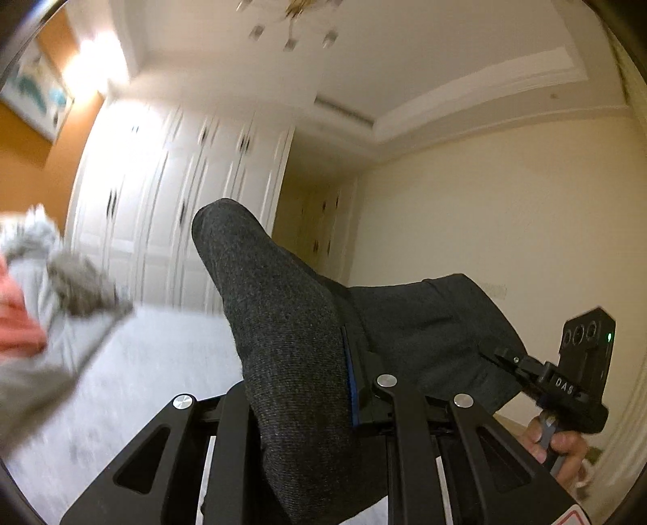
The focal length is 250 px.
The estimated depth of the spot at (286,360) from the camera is 7.7 centimeters.
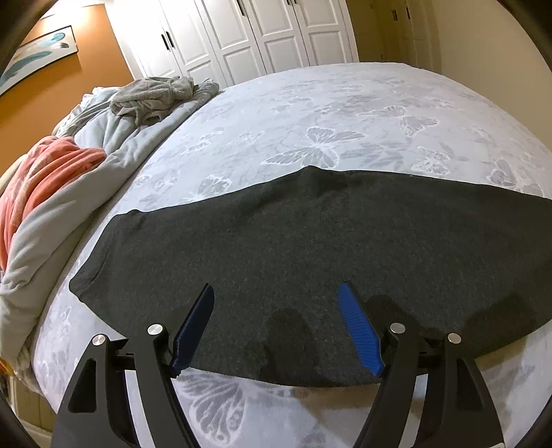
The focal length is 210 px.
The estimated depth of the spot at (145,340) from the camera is 6.1 centimeters.
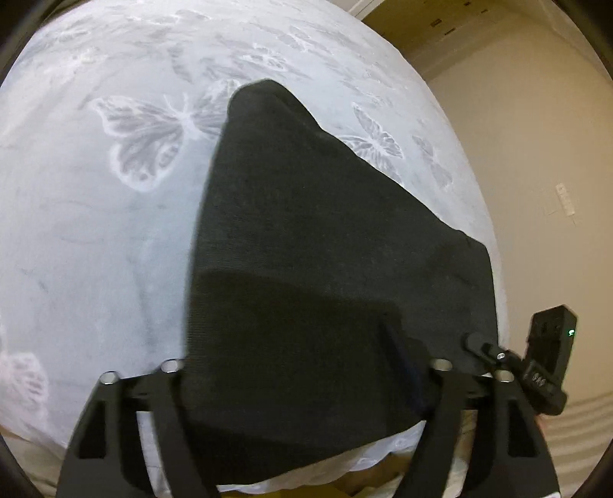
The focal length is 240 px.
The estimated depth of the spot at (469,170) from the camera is 61.8 centimeters.
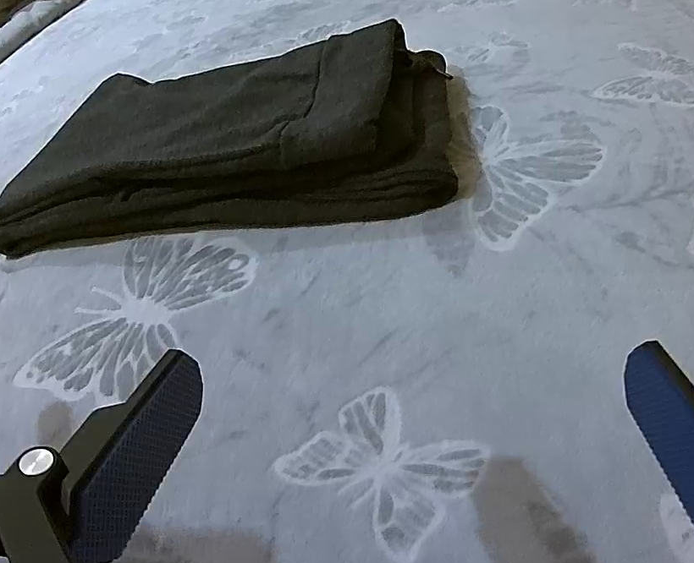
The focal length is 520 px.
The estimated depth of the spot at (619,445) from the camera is 16.1 centimeters.
